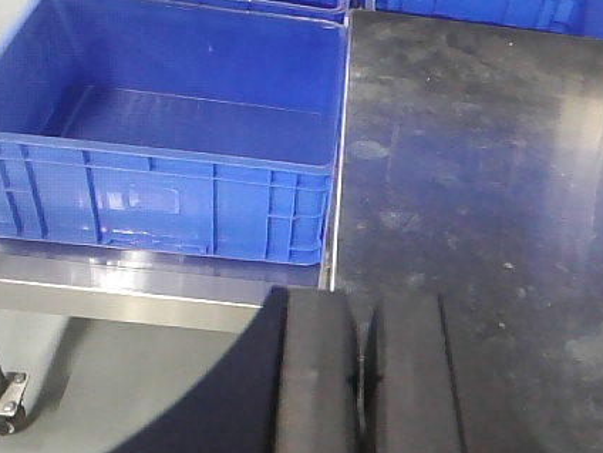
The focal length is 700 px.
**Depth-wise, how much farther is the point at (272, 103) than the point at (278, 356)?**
98.8cm

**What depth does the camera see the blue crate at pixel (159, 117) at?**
105.5cm

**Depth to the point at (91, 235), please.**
86.6cm

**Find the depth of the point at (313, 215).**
81.6cm

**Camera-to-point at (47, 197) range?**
82.3cm

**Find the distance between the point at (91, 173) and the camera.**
78.8cm

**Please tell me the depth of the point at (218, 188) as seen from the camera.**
79.2cm

